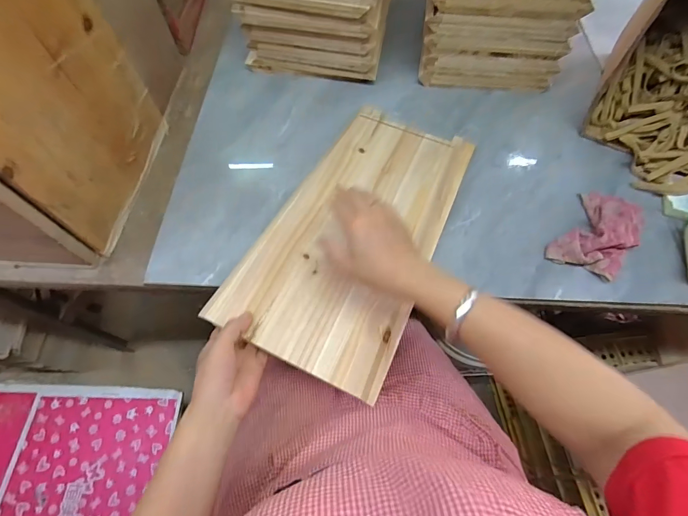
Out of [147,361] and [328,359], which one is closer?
[328,359]

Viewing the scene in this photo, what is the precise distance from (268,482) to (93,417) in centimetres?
46.3

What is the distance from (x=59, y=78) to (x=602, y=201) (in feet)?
2.54

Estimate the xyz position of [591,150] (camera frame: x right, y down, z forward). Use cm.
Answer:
(43.3, -18.9, 62.3)

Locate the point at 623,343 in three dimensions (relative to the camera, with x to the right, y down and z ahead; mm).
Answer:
(647, 197, 833)

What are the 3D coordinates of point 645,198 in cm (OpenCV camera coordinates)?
(49.0, -9.6, 57.9)

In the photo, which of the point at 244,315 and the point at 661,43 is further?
the point at 661,43

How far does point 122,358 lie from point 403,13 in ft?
4.10

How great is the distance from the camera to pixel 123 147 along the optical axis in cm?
56.6

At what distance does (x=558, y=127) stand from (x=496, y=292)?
1.206ft

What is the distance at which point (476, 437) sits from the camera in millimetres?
467

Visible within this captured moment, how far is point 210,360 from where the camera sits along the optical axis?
0.41 meters

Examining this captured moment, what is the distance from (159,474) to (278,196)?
0.40m

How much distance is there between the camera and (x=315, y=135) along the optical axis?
2.143ft

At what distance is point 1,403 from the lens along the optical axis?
2.308 feet

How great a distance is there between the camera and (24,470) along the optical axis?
657mm

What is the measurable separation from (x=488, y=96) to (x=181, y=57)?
63.7 centimetres

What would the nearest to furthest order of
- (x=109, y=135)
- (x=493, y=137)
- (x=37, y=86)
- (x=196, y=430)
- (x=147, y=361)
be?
(x=196, y=430), (x=37, y=86), (x=109, y=135), (x=493, y=137), (x=147, y=361)

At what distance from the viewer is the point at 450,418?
19.23 inches

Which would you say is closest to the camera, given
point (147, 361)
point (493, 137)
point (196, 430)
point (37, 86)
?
point (196, 430)

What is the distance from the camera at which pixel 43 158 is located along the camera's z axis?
0.43 m

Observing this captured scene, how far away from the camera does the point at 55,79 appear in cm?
43.8

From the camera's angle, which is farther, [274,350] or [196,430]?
[274,350]
